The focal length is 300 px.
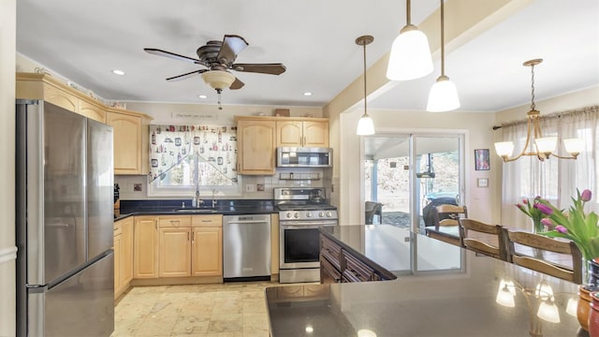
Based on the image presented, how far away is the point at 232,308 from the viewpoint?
2.99 m

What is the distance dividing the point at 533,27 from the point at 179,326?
3644 millimetres

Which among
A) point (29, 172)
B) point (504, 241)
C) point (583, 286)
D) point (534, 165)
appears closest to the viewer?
point (583, 286)

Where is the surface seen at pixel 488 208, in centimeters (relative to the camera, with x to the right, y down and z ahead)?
(298, 63, 470)

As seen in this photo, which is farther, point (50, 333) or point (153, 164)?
point (153, 164)

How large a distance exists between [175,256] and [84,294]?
168 cm

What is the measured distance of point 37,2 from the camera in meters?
1.79

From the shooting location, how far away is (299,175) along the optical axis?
4398 mm

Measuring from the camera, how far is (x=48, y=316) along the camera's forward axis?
159 centimetres

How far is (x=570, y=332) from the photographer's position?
827mm

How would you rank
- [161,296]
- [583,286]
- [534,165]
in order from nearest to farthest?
[583,286] → [161,296] → [534,165]

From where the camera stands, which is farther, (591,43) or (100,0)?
(591,43)

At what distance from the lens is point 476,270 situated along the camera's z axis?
4.52ft

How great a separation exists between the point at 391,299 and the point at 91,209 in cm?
195

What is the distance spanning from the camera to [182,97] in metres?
3.97

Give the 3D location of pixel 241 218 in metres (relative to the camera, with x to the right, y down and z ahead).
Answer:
(-0.71, 0.62, 3.67)

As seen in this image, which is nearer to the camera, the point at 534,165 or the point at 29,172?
the point at 29,172

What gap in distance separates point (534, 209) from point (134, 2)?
3135mm

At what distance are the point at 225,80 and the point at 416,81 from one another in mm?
2110

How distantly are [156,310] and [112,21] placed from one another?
2582 mm

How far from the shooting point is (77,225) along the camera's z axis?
5.98ft

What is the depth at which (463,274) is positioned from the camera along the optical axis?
1.31 metres

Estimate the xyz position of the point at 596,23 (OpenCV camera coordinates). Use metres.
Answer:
(2.02, -0.98, 2.02)
